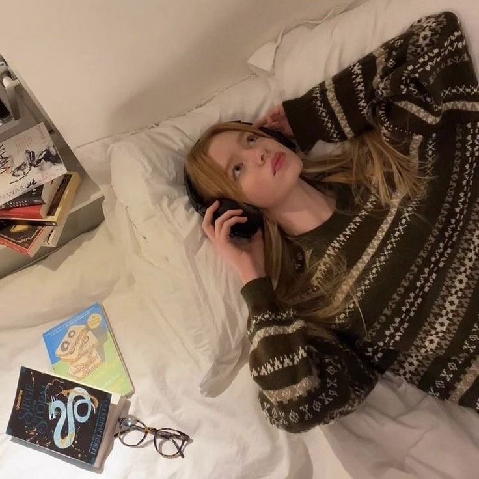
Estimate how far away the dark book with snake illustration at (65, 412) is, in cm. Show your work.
Edges: (12, 404), (113, 438)
Physical size ≈ 23.8 cm
Size in the image = √((113 − 12)² + (438 − 404)²) = 107 px
Focal length ≈ 490 px
Depth = focal length × physical size / size in the image = 490 × 23.8 / 107 = 109.0 cm
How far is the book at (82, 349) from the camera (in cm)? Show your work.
Edges: (93, 304), (128, 396)
Physical size ≈ 24.4 cm
Size in the image = √((128 − 93)² + (396 − 304)²) = 98 px
Depth = focal length × physical size / size in the image = 490 × 24.4 / 98 = 122.0 cm
